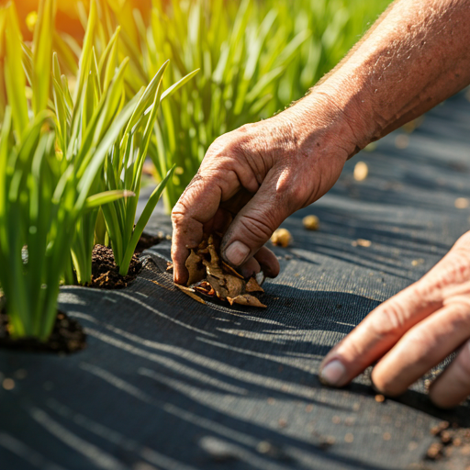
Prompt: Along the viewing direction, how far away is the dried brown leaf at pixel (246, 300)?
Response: Maybe 44.2cm.

